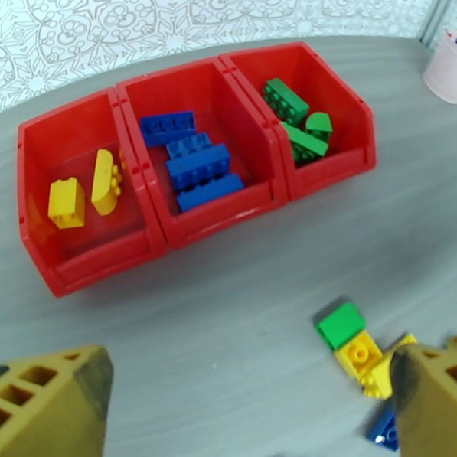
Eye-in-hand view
(1) Rotate this image 180 degrees: would the blue lego at (160, 129) then appear higher than the green brick at (345, 321)?
Solution: no
(2) When pixel columns are numbered from the right, which object has the smaller column index, the blue lego at (160, 129) or the green brick at (345, 321)?
Solution: the green brick
(3) Pushing the green brick at (345, 321) over toward the long blue brick at (196, 168): right or left, camera view?
Solution: left
